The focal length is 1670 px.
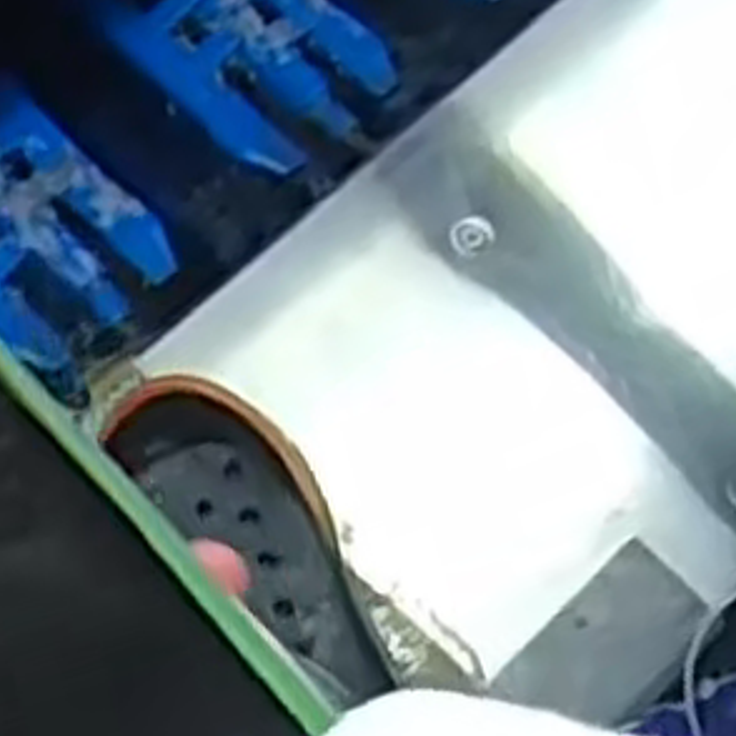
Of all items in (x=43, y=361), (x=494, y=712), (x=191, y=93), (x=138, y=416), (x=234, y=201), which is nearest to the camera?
(x=494, y=712)

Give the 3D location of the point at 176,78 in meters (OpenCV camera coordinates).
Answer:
(-0.089, -0.135, 0.773)

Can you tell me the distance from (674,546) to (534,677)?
0.619 metres

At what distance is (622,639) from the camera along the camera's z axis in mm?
647

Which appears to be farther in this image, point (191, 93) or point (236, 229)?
point (236, 229)

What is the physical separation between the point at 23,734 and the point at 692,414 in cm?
103.3

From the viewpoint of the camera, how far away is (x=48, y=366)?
700 mm

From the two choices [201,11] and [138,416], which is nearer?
[138,416]

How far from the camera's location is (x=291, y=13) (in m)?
0.786

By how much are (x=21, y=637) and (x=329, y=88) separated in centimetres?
54.9

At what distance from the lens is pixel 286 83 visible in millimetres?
764

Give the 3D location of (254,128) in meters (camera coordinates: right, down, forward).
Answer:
(-0.052, -0.109, 0.755)

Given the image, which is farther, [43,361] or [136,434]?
[43,361]

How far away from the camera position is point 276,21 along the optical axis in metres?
0.780

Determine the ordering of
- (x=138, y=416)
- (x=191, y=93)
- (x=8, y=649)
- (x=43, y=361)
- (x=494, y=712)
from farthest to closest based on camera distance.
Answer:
(x=191, y=93), (x=43, y=361), (x=138, y=416), (x=8, y=649), (x=494, y=712)

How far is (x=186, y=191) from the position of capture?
3.088 ft

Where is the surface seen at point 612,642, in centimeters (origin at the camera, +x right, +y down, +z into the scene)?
(9.3, 10.5, 64.8)

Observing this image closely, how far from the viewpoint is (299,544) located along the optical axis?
2.036 feet

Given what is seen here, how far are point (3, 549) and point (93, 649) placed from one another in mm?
21

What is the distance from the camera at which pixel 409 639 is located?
65.2cm

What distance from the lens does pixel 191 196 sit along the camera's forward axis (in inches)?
37.02

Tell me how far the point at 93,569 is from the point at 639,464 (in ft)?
3.346
